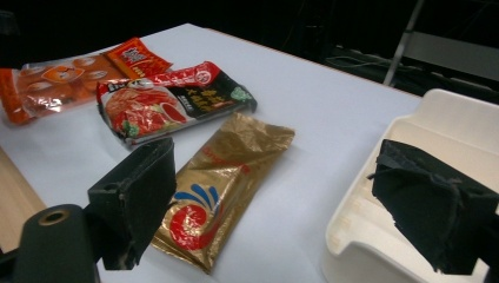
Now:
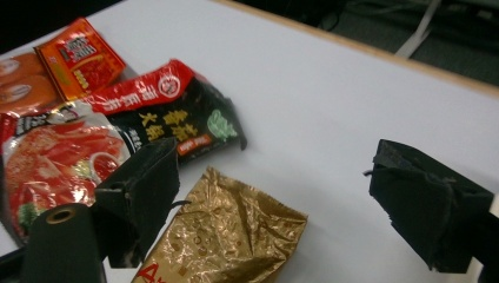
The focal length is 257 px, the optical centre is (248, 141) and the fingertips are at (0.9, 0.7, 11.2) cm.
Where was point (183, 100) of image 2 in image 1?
[212, 85]
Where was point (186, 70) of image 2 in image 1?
[215, 67]
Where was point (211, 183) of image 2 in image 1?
[236, 120]
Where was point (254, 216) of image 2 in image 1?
[263, 136]
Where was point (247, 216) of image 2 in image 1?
[258, 136]
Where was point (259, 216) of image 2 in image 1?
[266, 136]
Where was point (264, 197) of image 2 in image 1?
[269, 127]
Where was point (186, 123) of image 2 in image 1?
[216, 96]
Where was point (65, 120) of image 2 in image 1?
[138, 87]
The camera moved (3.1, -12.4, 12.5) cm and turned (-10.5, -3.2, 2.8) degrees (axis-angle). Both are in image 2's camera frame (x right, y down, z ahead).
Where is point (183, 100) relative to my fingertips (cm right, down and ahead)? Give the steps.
In image 1: (212, 85)
Lens distortion: small
Without the rotation = (212, 85) rotated by (10.5, 3.2, -2.8) degrees = (221, 35)
Disparity in y = 35 - 100 = -65 px
Pixels from centre = 35 - 141 = -106 px
Depth = (focal length · move down - pixels from centre · move ahead) / disparity = (257 · (-12.4) - (-106) · 12.5) / (-65) = (-3186.8 - (-1325)) / (-65) = -1861.8 / (-65) = 28.6 cm
Right of the camera = (x - centre x) · depth / focal length = (183 - 248) · 28.6 / 257 = -7.2 cm
Down from the camera = (y - centre y) · depth / focal length = (100 - 141) · 28.6 / 257 = -4.6 cm
From the fingertips = (right, down, depth) - fingertips = (-7.2, -4.6, 28.6) - (0.9, 0.7, 11.2) = (-8.1, -5.3, 17.4) cm
Is that point where the fingertips would close? no
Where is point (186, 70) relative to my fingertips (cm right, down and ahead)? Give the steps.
In image 1: (215, 67)
Lens distortion: small
Without the rotation = (215, 67) rotated by (10.5, 3.2, -2.8) degrees = (223, 15)
Disparity in y = 15 - 70 = -55 px
Pixels from centre = 15 - 141 = -126 px
Depth = (focal length · move down - pixels from centre · move ahead) / disparity = (257 · (-12.4) - (-126) · 12.5) / (-55) = (-3186.8 - (-1575)) / (-55) = -1611.8 / (-55) = 29.3 cm
Right of the camera = (x - centre x) · depth / focal length = (186 - 248) · 29.3 / 257 = -7.1 cm
Down from the camera = (y - centre y) · depth / focal length = (70 - 141) · 29.3 / 257 = -8.1 cm
From the fingertips = (right, down, depth) - fingertips = (-7.1, -8.1, 29.3) - (0.9, 0.7, 11.2) = (-8.0, -8.8, 18.1) cm
Is that point where the fingertips would close? no
